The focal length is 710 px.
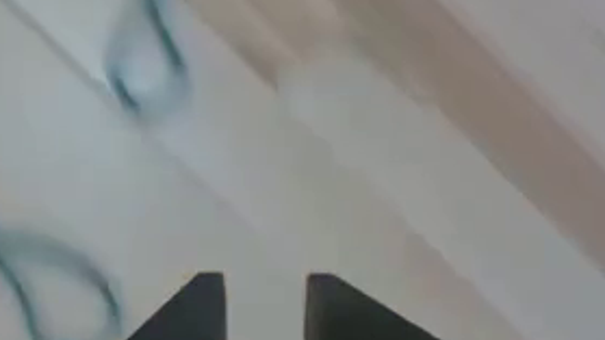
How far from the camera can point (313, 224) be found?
24.6 cm

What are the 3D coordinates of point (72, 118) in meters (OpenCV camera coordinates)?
(-0.075, -0.017, 0.221)

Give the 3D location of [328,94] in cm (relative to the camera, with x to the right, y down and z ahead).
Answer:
(0.8, -2.7, 26.1)

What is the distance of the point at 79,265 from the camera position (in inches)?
8.32

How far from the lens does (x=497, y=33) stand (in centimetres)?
29.8

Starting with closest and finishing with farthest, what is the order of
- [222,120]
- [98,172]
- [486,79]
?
[98,172]
[222,120]
[486,79]

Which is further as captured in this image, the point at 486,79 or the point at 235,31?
the point at 486,79

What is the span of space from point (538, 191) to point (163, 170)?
0.486 ft

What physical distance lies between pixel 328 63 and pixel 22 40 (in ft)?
0.357

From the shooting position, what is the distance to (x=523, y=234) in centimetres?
28.0

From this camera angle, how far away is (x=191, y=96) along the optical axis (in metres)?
0.239

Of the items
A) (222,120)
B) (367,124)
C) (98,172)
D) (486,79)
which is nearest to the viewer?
(98,172)

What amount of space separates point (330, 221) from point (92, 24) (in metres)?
0.106

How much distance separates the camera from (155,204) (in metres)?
0.226

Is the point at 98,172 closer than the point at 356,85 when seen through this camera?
Yes

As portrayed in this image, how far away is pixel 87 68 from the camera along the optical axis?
0.744ft

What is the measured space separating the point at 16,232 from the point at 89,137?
39mm

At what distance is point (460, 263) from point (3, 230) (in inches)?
6.32

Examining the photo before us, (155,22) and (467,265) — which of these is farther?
(467,265)

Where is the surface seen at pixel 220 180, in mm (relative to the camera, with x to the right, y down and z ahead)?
(-28, 4, 236)

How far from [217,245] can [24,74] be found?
84mm

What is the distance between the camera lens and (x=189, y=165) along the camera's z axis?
23.3 centimetres

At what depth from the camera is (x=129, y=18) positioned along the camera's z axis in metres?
0.236
